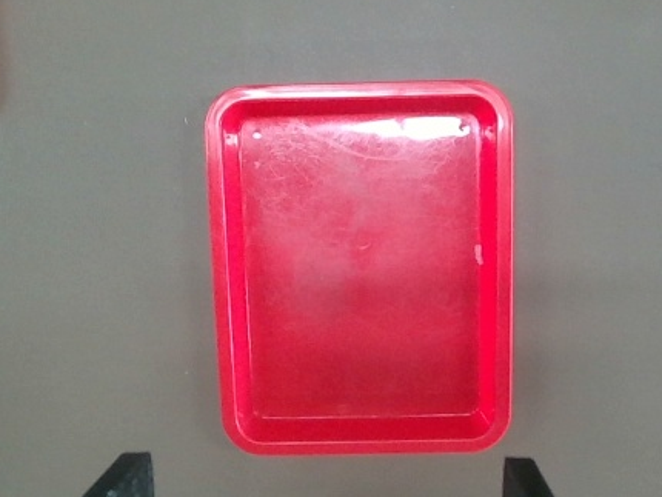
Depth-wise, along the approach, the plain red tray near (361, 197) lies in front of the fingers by 39.5 centimetres.
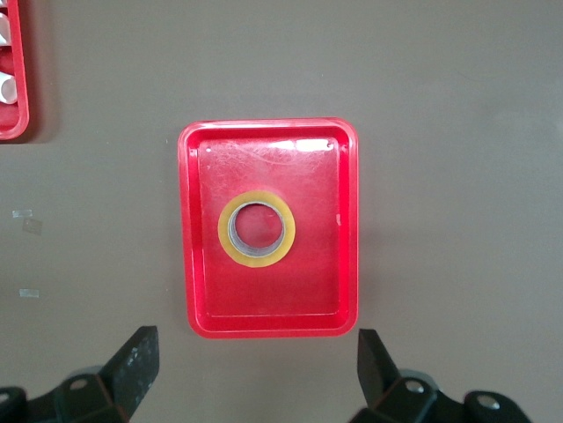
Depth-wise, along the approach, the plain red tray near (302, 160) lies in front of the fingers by 38.1 centimetres.
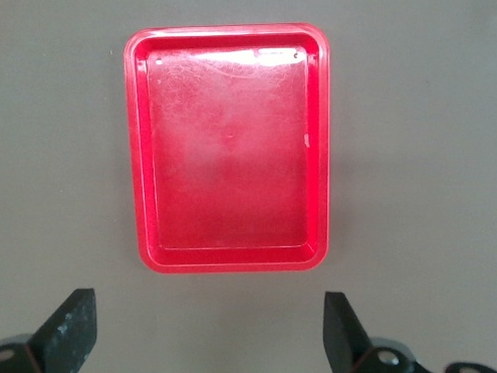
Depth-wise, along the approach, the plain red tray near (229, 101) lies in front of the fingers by 38.7 centimetres.
